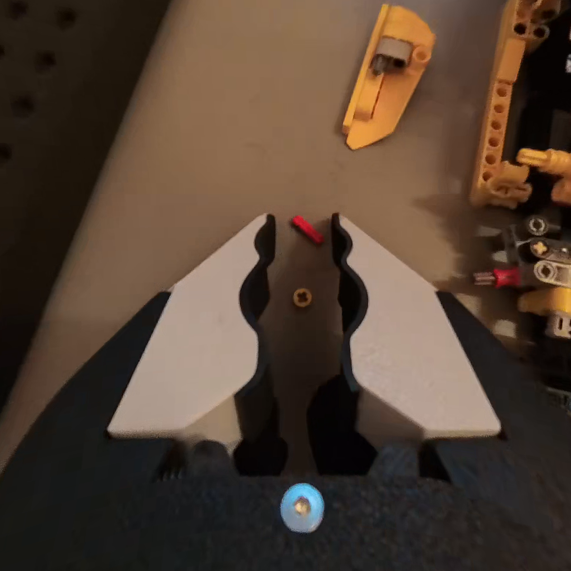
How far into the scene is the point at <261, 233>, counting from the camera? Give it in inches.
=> 4.8 in
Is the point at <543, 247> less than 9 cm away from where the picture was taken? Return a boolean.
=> false
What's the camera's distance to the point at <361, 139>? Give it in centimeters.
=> 15.4 cm
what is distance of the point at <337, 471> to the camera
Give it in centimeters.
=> 14.1 cm
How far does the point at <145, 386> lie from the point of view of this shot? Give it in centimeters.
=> 7.4 cm
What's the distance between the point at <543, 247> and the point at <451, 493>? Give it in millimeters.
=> 100 mm
